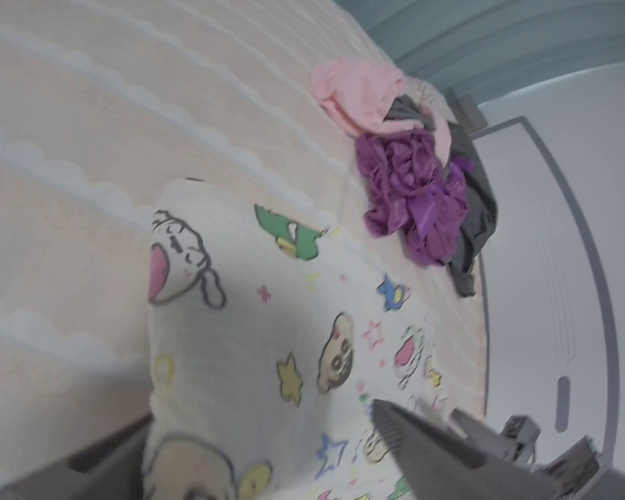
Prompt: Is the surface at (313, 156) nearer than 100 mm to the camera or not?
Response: no

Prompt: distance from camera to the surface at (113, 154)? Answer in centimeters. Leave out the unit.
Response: 10.4

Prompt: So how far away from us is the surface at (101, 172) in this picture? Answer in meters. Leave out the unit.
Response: 0.097

